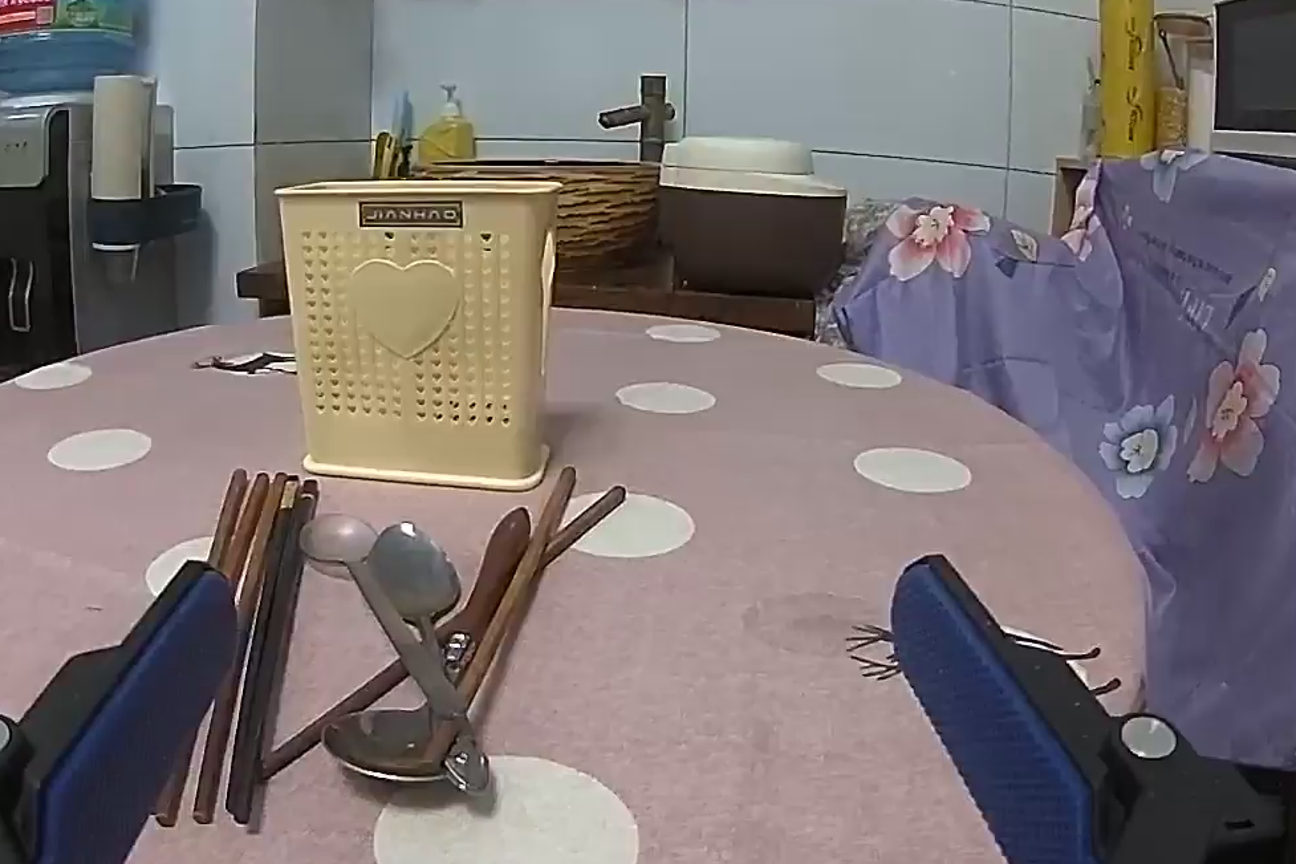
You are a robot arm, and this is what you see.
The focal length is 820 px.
[request] If the cream perforated utensil holder at 422,347 were dragged vertically to the bottom of the photo, would the bottom-right quarter contain it?
[reply] No.
[request] Would tapping the cream perforated utensil holder at 422,347 from the right move it closer to the middle of the image?
[reply] No.
